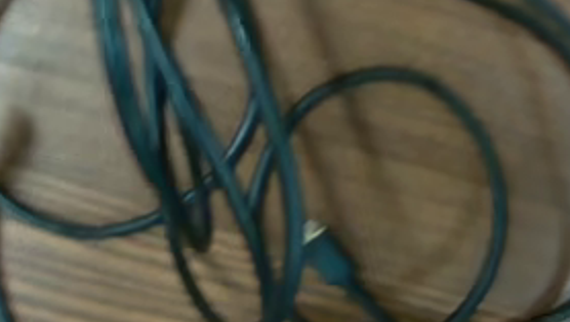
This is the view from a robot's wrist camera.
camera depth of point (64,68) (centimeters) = 26
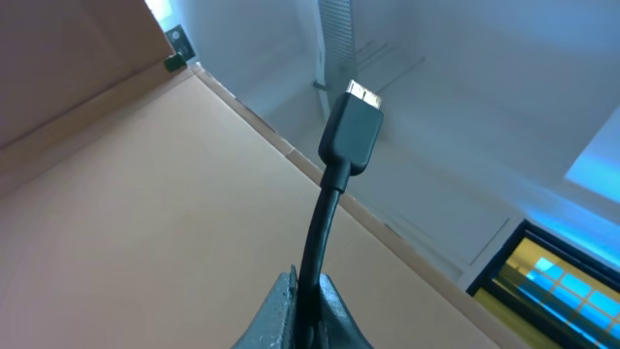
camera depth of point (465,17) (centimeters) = 181
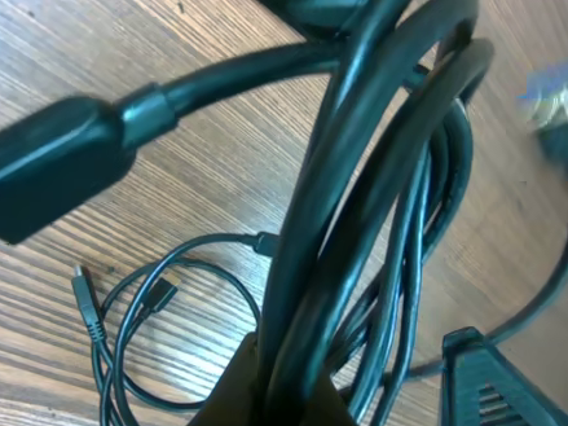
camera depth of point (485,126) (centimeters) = 43
